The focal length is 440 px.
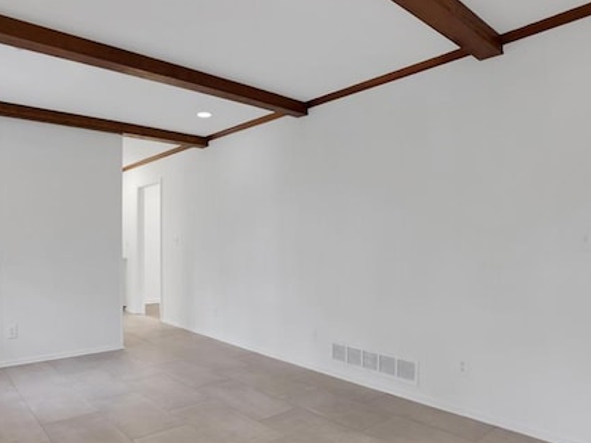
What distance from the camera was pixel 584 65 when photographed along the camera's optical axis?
9.91ft

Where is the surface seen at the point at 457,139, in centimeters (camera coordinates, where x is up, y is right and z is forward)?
(61, 120, 354)

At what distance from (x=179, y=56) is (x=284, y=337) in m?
3.03

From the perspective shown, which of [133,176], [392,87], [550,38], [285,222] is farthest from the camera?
[133,176]

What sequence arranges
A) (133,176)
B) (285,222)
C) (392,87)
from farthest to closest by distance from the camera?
(133,176)
(285,222)
(392,87)

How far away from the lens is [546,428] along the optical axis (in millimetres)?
3024

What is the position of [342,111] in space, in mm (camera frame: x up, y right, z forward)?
(1045, 427, 4345)

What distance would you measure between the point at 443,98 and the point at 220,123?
265cm

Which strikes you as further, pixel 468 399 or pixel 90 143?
pixel 90 143

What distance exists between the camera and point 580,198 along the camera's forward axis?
2.98 meters

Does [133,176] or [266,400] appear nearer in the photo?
[266,400]

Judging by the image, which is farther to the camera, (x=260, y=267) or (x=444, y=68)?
(x=260, y=267)

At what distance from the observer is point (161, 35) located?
2986mm

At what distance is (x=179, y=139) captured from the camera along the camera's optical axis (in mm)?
5599

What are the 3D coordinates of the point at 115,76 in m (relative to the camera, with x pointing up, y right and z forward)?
(1.24, -1.55, 3.66)

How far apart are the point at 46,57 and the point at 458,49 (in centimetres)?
308

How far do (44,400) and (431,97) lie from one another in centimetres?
399

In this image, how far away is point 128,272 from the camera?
25.4ft

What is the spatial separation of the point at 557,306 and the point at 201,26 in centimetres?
295

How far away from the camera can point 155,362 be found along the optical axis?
4509mm

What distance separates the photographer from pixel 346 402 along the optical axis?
3.58 metres

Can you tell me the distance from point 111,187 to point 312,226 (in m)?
2.50

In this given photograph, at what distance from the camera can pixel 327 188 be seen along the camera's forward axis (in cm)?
443
